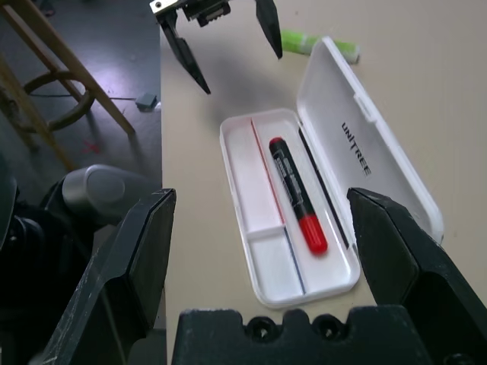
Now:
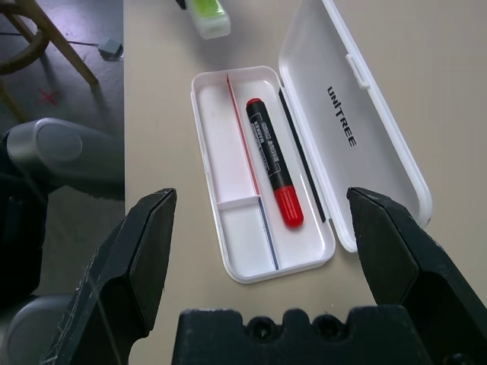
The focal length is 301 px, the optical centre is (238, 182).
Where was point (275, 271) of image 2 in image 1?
[303, 295]
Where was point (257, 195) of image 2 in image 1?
[282, 224]
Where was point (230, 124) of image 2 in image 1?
[255, 161]
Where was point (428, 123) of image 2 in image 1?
[446, 151]
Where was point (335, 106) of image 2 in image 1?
[349, 139]
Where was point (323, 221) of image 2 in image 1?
[347, 248]
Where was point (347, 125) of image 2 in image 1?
[361, 156]
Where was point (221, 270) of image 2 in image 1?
[251, 295]
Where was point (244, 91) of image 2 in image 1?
[267, 132]
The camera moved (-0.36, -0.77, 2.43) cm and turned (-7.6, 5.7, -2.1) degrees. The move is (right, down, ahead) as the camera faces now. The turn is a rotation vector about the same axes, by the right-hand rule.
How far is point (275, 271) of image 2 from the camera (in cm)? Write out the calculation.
In image 1: (303, 295)
Lens distortion: small
Corrected for the turn = (303, 295) rotated by (7.6, -5.7, 2.1) degrees = (267, 252)
Shift in y = 252 − 271 = -19 px
Pixels from centre = 252 − 182 = 70 px
Depth = (focal length × move down − pixels from centre × move ahead) / shift = (301 × (-0.77) − 70 × 2.43) / (-19) = (-231.77 − 170.1) / (-19) = -401.87 / (-19) = 21.2 cm
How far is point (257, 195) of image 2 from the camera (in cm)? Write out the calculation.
In image 1: (282, 224)
Lens distortion: small
Corrected for the turn = (282, 224) rotated by (7.6, -5.7, 2.1) degrees = (251, 185)
Shift in y = 185 − 195 = -10 px
Pixels from centre = 185 − 182 = 3 px
Depth = (focal length × move down − pixels from centre × move ahead) / shift = (301 × (-0.77) − 3 × 2.43) / (-10) = (-231.77 − 7.29) / (-10) = -239.06 / (-10) = 23.9 cm
